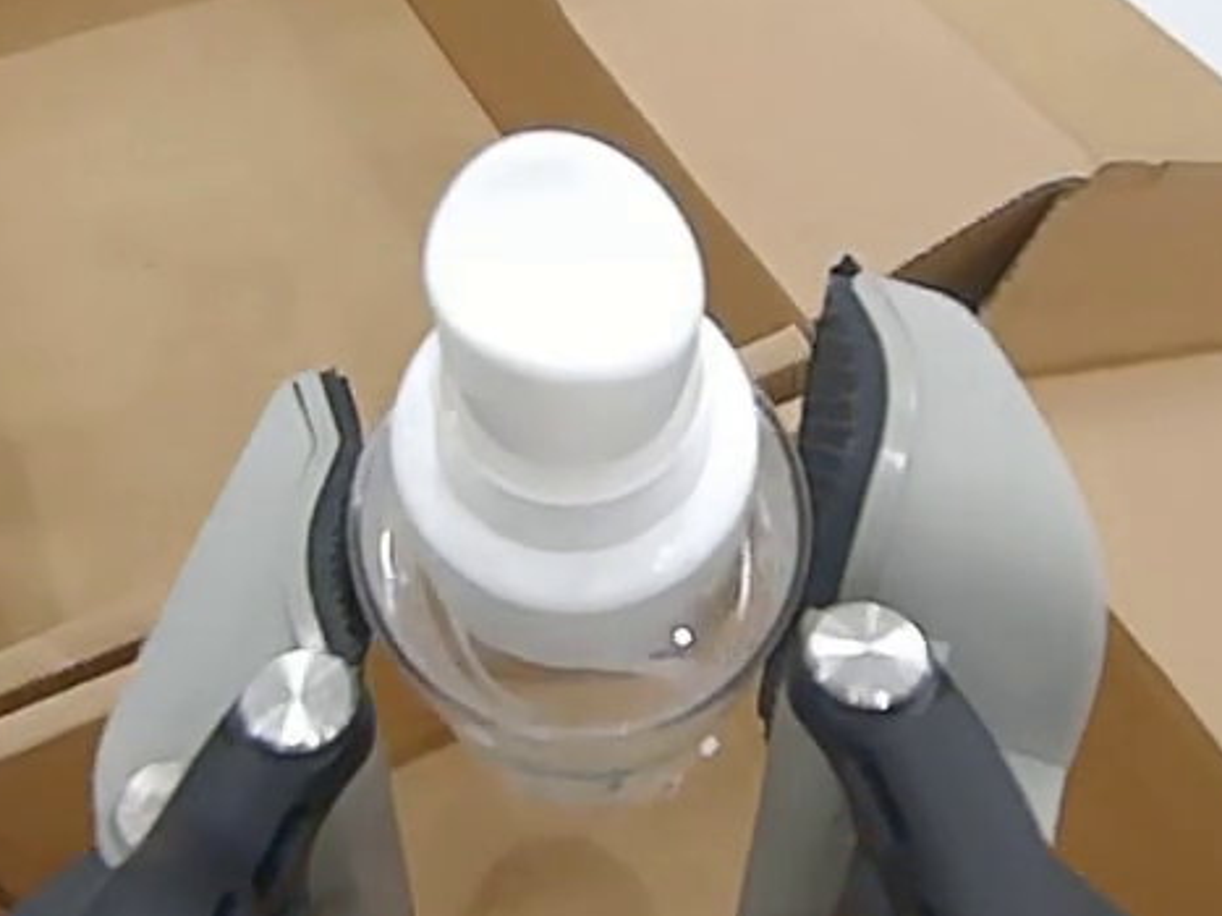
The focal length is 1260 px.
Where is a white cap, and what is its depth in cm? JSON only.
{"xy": [571, 427], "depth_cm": 8.6}
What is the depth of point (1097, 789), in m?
0.253
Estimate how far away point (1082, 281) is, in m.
0.276
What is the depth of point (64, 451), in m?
0.333
